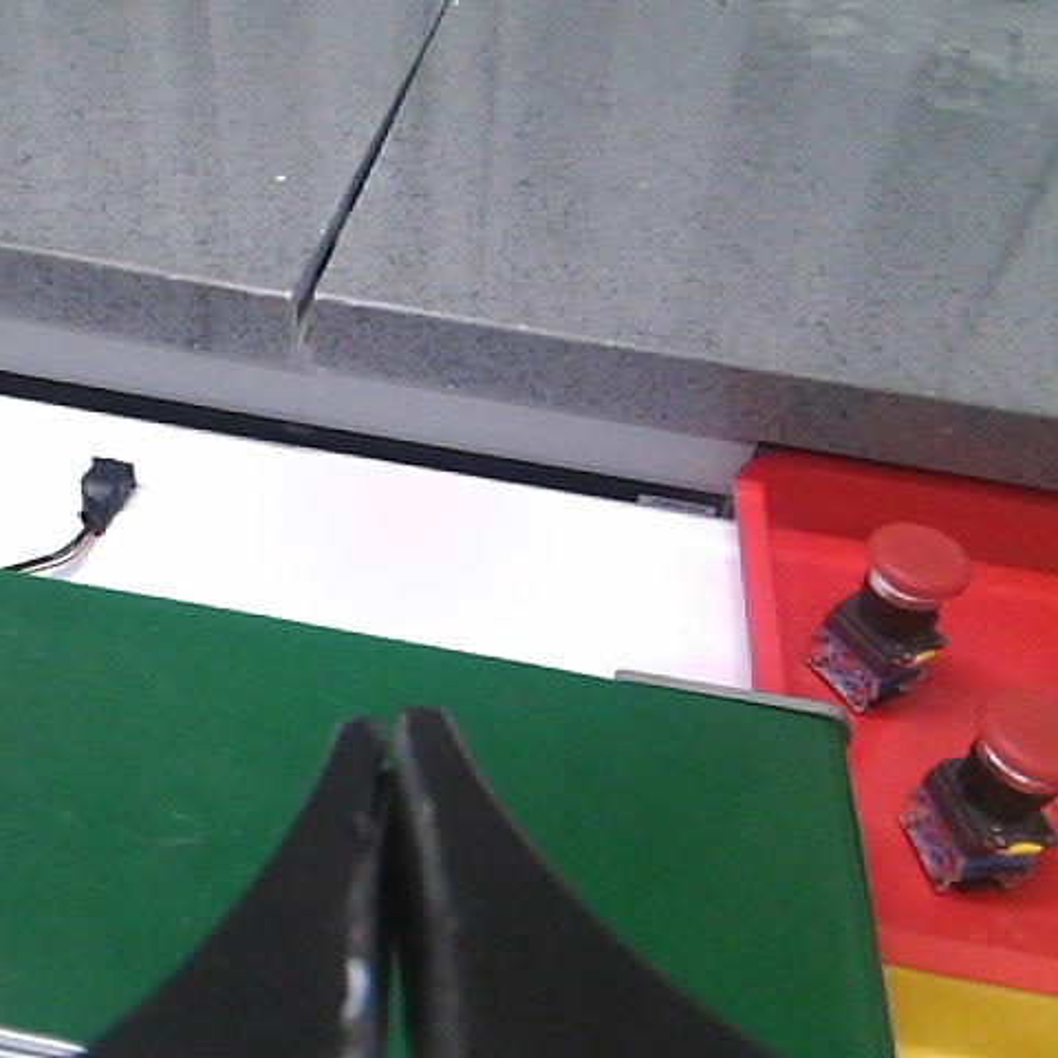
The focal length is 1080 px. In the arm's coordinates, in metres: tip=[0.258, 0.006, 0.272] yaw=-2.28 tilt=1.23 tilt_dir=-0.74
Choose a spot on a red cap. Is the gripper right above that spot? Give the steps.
Red cap: at (1037, 737)
Going straight down, the gripper lands: below the picture
Offset right in the picture: about 0.218 m
Offset up in the picture: about 0.156 m
Picture right, in the arm's axes = (cos(yaw), sin(yaw)) = (cos(-2.28), sin(-2.28)) = (-0.651, -0.759)
Picture up, in the arm's axes = (-sin(yaw), cos(yaw)) = (0.759, -0.651)
Move = offset right * picture right + offset up * picture up = 0.218 * (-0.651, -0.759) + 0.156 * (0.759, -0.651) = (-0.024, -0.267) m
Target = tip + move = (0.258, 0.006) + (-0.024, -0.267) = (0.234, -0.261) m
Distance to move = sqrt((-0.024)^2 + (-0.267)^2) = 0.268 m
Lined up (within 0.02 m)? 0.268 >= 0.02, so no
